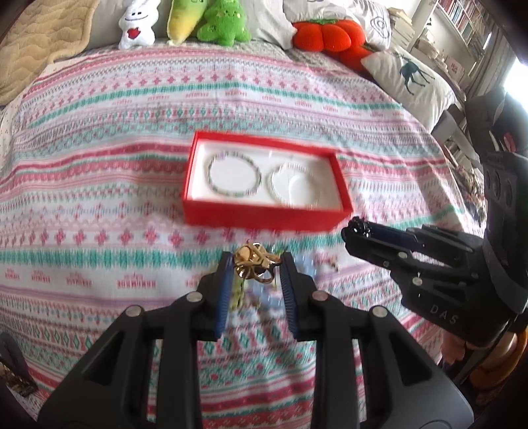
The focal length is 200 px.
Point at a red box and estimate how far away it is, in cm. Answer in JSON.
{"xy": [264, 218], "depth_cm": 20.5}
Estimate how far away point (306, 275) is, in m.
0.094
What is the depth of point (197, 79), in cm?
31.9
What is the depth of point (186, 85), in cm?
31.1
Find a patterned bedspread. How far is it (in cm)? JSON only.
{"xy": [99, 198], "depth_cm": 18.0}
